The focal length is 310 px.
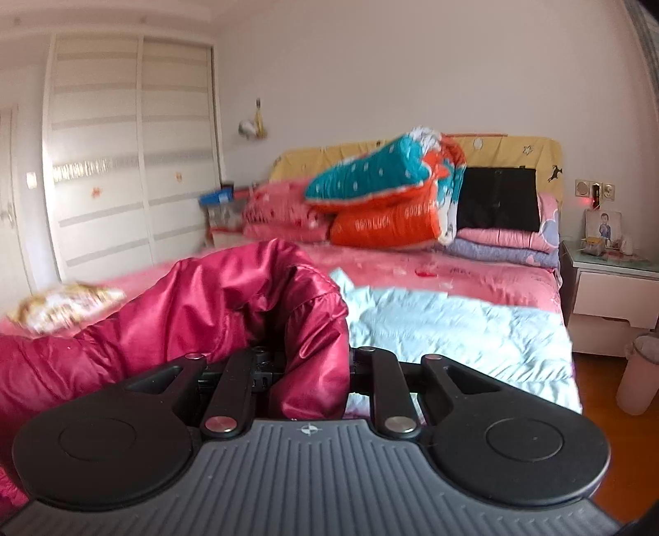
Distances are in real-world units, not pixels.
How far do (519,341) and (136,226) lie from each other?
255.9cm

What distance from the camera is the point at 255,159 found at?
7.463 feet

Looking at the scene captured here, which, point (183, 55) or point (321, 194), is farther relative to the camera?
point (183, 55)

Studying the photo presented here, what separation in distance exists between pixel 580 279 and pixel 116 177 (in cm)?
292.8

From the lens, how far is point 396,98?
4.799 feet

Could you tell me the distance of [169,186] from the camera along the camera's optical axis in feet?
7.59

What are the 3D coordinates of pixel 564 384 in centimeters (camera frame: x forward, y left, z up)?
(25.6, -27.9, -12.9)

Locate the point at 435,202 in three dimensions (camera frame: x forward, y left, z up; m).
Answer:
(1.017, -0.396, 0.248)

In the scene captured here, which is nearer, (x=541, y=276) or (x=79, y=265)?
(x=541, y=276)

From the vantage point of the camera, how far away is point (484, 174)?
1057 millimetres

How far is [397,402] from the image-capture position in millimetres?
67

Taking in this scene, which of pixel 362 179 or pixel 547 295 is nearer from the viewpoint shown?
pixel 547 295

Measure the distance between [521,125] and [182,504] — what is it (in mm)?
1594

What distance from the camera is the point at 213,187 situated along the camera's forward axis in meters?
2.66

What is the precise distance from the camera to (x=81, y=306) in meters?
0.75

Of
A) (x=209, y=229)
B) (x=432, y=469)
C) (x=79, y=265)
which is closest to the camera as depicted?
(x=432, y=469)

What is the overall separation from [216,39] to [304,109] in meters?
1.51

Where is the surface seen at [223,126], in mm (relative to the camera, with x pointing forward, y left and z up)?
(2429, 902, 1308)

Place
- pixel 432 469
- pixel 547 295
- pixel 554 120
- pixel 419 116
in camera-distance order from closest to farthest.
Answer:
pixel 432 469
pixel 547 295
pixel 554 120
pixel 419 116

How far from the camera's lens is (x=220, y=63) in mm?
2254

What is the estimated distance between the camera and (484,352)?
34.3cm

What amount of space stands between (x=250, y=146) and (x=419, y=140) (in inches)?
66.84

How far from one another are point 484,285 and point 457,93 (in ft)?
3.35
